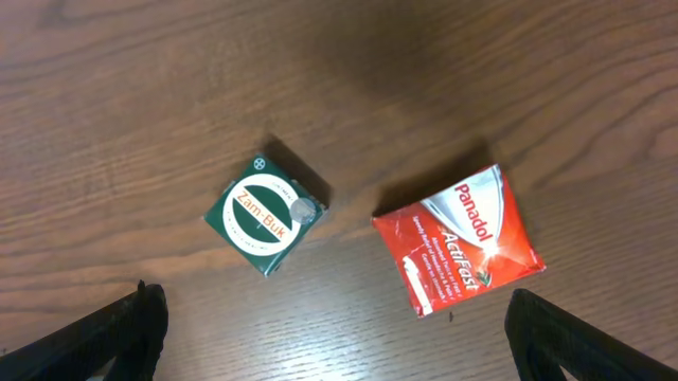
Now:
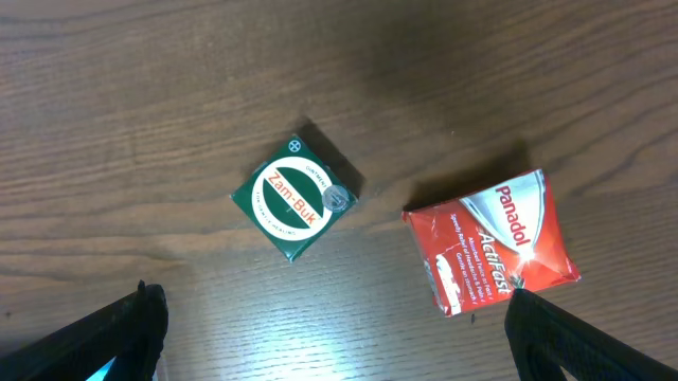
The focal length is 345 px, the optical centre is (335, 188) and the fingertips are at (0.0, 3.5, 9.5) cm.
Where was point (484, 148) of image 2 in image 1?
[445, 148]
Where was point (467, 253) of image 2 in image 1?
[432, 253]
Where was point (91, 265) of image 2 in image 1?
[79, 295]
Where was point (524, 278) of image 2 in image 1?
[491, 273]
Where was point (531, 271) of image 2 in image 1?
[496, 265]
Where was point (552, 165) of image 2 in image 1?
[514, 159]
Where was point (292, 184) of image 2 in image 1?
[260, 201]
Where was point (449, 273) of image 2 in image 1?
[417, 274]
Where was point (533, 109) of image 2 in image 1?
[489, 106]
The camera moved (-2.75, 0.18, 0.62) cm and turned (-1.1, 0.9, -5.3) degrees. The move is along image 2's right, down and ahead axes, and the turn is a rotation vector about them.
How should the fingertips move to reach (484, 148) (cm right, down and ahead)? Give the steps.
In image 1: (445, 148)
Lens distortion: small
Corrected for the turn = (445, 148) rotated by (1.1, -0.9, 5.3) degrees = (443, 152)
Shift in x = 443 − 484 = -41 px
Pixels from centre = 443 − 335 = 108 px
Depth = (focal length × move right − pixels from centre × move ahead) ÷ shift = (345 × (-2.75) − 108 × 0.62) ÷ (-41) = (-948.75 − 66.96) ÷ (-41) = -1015.71 ÷ (-41) = 24.8 cm
Right of the camera = (x − centre x) × depth ÷ focal length = (484 − 335) × 24.8 ÷ 345 = 10.7 cm
Down from the camera = (y − centre y) × depth ÷ focal length = (148 − 188) × 24.8 ÷ 345 = -2.9 cm
Offset = (right, down, depth) − fingertips = (10.7, -2.9, 24.8) − (0.0, 3.5, 9.5) = (10.7, -6.4, 15.3) cm
If I closed now, would that point be between the fingertips? no
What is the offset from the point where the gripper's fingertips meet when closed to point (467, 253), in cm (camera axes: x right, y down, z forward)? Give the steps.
In image 1: (432, 253)
Lens distortion: small
Corrected for the turn = (432, 253) rotated by (1.1, -0.9, 5.3) degrees = (420, 254)
Shift in x = 420 − 467 = -47 px
Pixels from centre = 420 − 335 = 85 px
Depth = (focal length × move right − pixels from centre × move ahead) ÷ shift = (345 × (-2.75) − 85 × 0.62) ÷ (-47) = (-948.75 − 52.7) ÷ (-47) = -1001.45 ÷ (-47) = 21.3 cm
Right of the camera = (x − centre x) × depth ÷ focal length = (467 − 335) × 21.3 ÷ 345 = 8.1 cm
Down from the camera = (y − centre y) × depth ÷ focal length = (253 − 188) × 21.3 ÷ 345 = 4.0 cm
Offset = (right, down, depth) − fingertips = (8.1, 4.0, 21.3) − (0.0, 3.5, 9.5) = (8.1, 0.5, 11.8) cm
If I closed now, would that point be between the fingertips? no
